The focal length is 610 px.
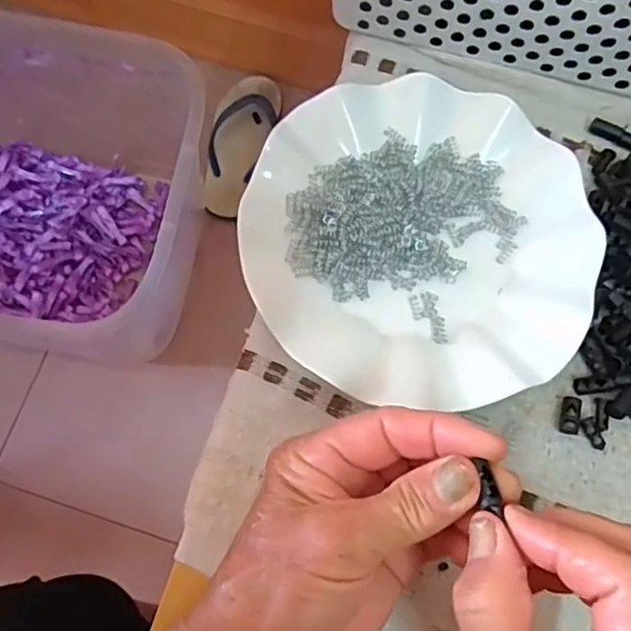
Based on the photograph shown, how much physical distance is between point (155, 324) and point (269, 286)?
0.509 metres

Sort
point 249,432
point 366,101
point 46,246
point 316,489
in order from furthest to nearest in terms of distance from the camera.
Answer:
point 46,246 > point 366,101 > point 249,432 > point 316,489

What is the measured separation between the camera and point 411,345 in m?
0.312

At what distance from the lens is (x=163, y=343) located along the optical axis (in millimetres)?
800

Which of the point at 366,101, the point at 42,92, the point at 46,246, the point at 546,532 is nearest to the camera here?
the point at 546,532

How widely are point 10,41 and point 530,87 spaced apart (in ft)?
2.734

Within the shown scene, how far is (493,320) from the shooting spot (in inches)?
12.48

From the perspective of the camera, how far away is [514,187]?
1.109 ft

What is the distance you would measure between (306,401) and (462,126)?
0.588 ft

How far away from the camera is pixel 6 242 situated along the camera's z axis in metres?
0.799

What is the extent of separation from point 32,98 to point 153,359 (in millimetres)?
444

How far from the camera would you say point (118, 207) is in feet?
2.777

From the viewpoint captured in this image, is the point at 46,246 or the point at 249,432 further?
the point at 46,246

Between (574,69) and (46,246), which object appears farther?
(46,246)

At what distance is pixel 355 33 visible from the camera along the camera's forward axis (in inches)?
14.76

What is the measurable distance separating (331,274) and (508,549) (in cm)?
16.3

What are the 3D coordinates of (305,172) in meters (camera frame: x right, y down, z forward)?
(-0.006, -0.078, 0.331)

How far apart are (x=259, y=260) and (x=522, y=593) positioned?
0.189 meters

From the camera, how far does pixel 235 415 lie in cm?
30.7

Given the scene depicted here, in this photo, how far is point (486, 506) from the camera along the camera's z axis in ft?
0.720

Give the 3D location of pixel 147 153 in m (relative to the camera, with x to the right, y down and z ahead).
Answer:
(-0.240, -0.231, 0.864)

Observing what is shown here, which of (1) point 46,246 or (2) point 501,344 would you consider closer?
(2) point 501,344

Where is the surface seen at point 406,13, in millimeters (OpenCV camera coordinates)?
(53, -174, 349)
